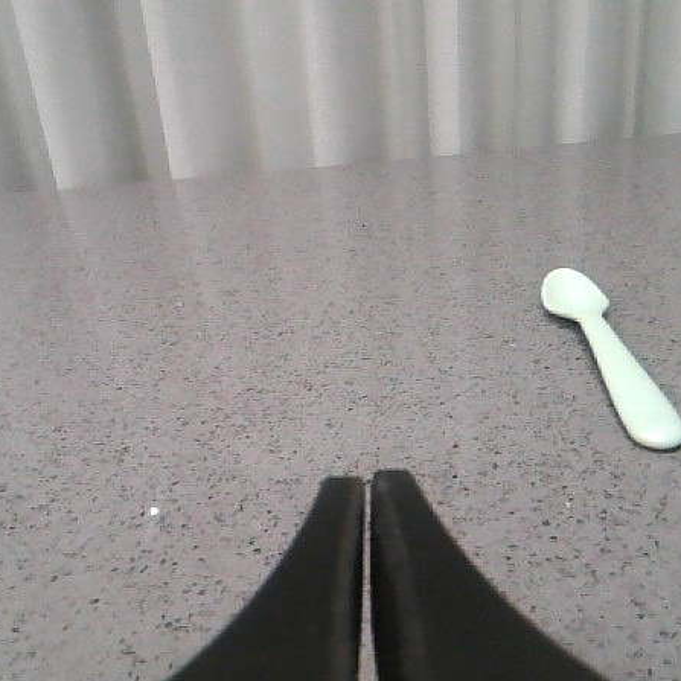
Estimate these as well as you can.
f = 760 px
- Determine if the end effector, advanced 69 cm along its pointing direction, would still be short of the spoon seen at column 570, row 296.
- nope
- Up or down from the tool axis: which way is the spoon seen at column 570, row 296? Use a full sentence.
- In the gripper's own frame, the vertical direction toward the spoon seen at column 570, row 296 is down.
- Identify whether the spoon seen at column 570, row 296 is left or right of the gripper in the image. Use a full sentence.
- Relative to the end effector, the spoon seen at column 570, row 296 falls on the right.
